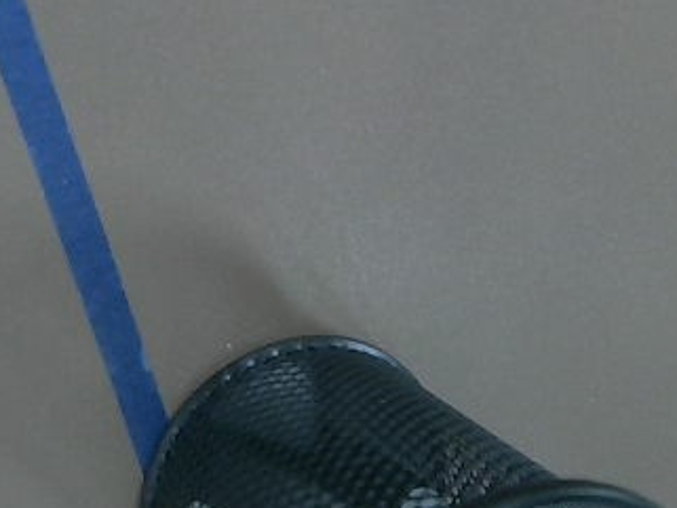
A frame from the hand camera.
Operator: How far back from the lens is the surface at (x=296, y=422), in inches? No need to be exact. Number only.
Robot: 8
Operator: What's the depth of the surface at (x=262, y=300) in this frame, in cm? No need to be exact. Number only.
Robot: 24
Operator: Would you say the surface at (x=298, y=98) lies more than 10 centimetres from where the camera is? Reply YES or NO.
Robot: YES.
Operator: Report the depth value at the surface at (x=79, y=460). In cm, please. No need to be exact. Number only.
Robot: 23
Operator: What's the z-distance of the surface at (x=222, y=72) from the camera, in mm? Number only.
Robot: 221
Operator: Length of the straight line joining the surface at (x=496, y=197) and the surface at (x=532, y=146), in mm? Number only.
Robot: 16
